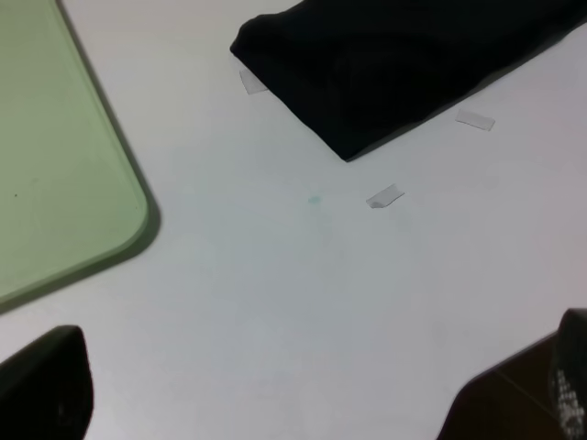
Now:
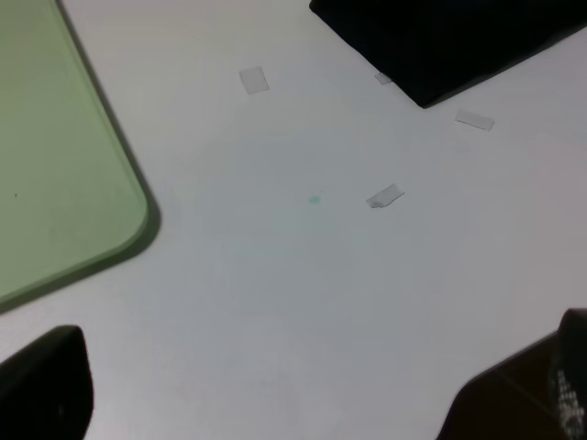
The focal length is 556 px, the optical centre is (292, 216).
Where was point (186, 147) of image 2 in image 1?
[186, 147]
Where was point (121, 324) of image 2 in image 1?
[121, 324]
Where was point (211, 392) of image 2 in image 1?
[211, 393]
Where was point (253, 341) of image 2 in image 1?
[253, 341]
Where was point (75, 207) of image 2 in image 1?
[75, 207]
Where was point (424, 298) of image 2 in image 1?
[424, 298]
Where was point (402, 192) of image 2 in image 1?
[402, 193]
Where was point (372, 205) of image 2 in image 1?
[372, 206]
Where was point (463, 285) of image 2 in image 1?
[463, 285]
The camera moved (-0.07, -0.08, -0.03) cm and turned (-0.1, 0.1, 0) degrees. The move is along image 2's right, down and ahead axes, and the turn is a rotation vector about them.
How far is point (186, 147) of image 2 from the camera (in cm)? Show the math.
Same point in image 1: (186, 147)
Lens distortion: small
Corrected for the turn = (186, 147) rotated by (0.1, -0.1, 0) degrees = (185, 146)
Disparity in x = 185 − 186 = -1 px, too small to triangulate
Depth by eye ≈ 45.1 cm
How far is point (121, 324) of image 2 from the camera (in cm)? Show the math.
Same point in image 1: (121, 324)
Lens distortion: small
Corrected for the turn = (121, 324) rotated by (0.1, -0.1, 0) degrees = (120, 323)
Disparity in x = 120 − 121 = -1 px, too small to triangulate
Depth by eye ≈ 37.3 cm
